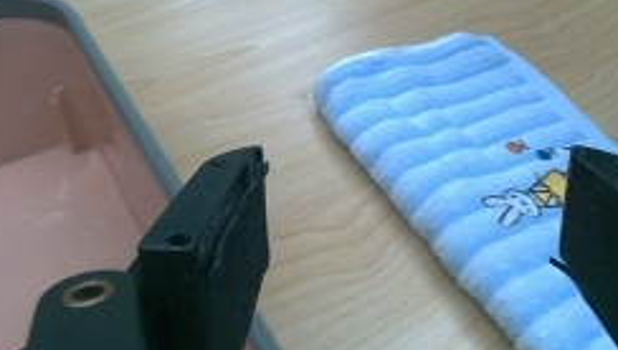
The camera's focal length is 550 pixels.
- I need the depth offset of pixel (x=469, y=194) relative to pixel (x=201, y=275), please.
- 18.4 cm
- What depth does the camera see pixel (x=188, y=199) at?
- 8.4 cm
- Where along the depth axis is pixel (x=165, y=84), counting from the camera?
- 34.9 cm
